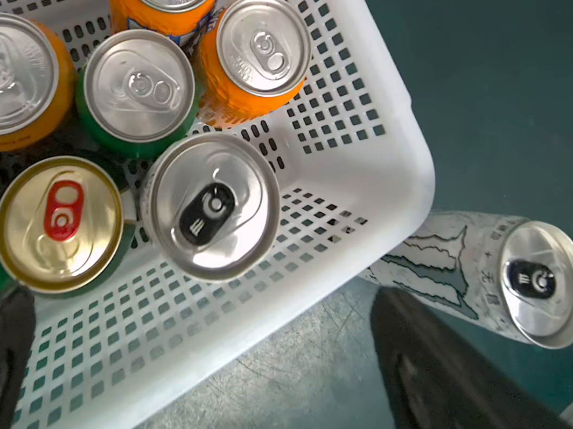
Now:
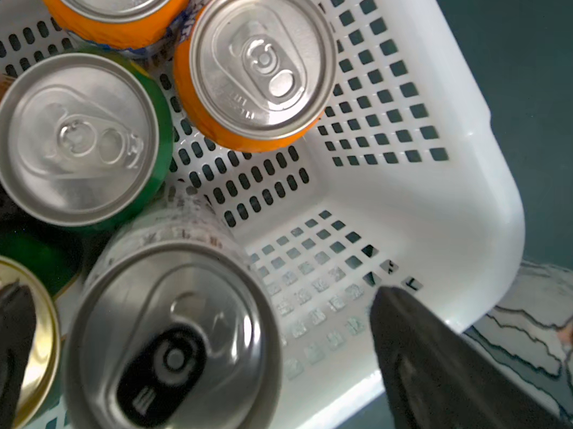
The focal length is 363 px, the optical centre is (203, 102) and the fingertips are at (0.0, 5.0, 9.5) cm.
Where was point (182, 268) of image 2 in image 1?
[218, 152]
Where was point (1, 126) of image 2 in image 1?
[89, 73]
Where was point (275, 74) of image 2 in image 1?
[272, 55]
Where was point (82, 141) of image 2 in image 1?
[143, 87]
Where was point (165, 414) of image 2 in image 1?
[209, 237]
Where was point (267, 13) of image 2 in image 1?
[267, 16]
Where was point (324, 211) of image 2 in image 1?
[296, 188]
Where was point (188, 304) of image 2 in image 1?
[223, 172]
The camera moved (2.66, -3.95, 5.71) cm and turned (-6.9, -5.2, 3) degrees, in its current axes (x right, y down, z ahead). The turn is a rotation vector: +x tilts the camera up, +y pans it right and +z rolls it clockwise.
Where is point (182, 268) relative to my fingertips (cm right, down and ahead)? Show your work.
In image 1: (218, 152)
Lens distortion: small
Without the rotation = (218, 152) rotated by (6.9, 5.2, -3) degrees = (252, 106)
Shift in y = 106 - 268 = -162 px
Pixels from centre = 106 - 102 = 4 px
Depth = (focal length * move down - pixels from centre * move ahead) / shift = (363 * (-3.95) - 4 * 5.71) / (-162) = (-1433.85 - 22.84) / (-162) = -1456.69 / (-162) = 9.0 cm
Right of the camera ≈ -0.5 cm
Down from the camera ≈ 3.8 cm
Offset = (right, down, depth) - fingertips = (-0.5, 3.8, 9.0) - (0.0, 5.0, 9.5) = (-0.5, -1.2, -0.5) cm
If I closed now, would that point be between the fingertips? maybe
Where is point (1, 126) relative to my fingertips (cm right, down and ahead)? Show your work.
In image 1: (89, 73)
Lens distortion: small
Without the rotation = (89, 73) rotated by (6.9, 5.2, -3) degrees = (120, 35)
Shift in x = 120 - 1 = 119 px
Pixels from centre = 120 - 203 = -83 px
Depth = (focal length * move right - pixels from centre * move ahead) / shift = (363 * 2.66 - (-83) * 5.71) / 119 = (965.58 - (-473.93)) / 119 = 1439.51 / 119 = 12.1 cm
Right of the camera = (x - centre x) * depth / focal length = (1 - 203) * 12.1 / 363 = -6.7 cm
Down from the camera = (y - centre y) * depth / focal length = (126 - 102) * 12.1 / 363 = 0.8 cm
Offset = (right, down, depth) - fingertips = (-6.7, 0.8, 12.1) - (0.0, 5.0, 9.5) = (-6.7, -4.2, 2.6) cm
If I closed now, would that point be between the fingertips? no
